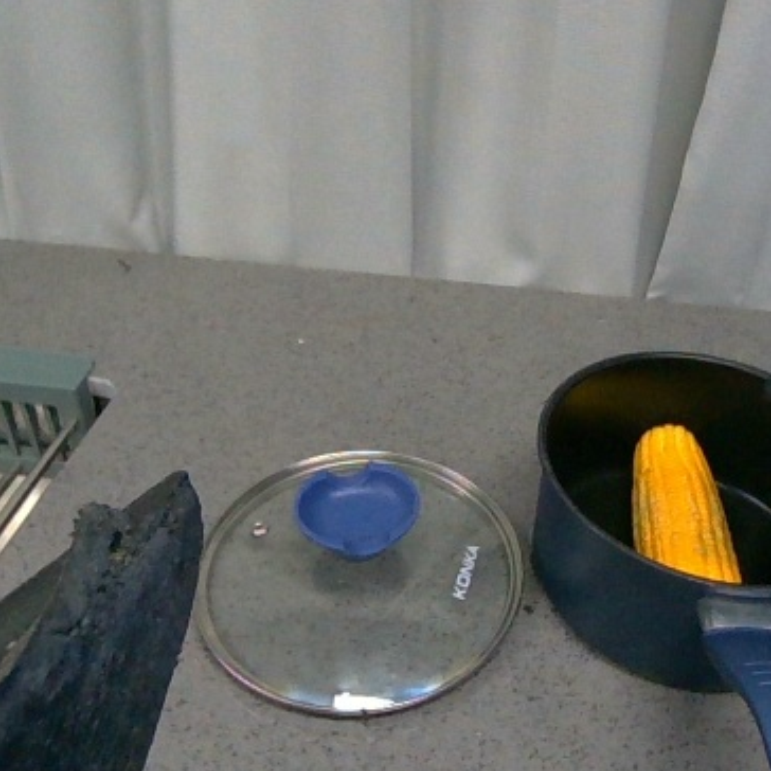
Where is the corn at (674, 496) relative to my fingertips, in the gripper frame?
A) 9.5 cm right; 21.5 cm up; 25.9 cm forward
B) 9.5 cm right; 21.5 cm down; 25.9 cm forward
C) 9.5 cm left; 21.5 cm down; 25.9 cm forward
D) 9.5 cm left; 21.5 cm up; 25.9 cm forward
B)
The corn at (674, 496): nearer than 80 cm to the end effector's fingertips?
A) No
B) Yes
B)
